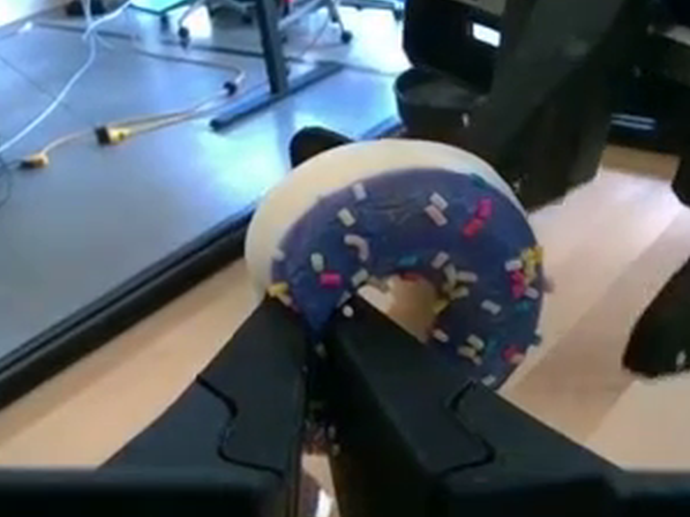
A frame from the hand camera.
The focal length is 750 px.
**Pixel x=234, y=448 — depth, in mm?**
63 millimetres.

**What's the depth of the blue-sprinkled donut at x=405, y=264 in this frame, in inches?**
4.1 inches.

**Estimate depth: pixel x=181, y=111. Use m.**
3.591 metres.

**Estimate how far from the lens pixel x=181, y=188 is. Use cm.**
278.6 centimetres.

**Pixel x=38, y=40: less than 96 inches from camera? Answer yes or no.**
No.

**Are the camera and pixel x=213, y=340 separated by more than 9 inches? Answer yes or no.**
Yes.

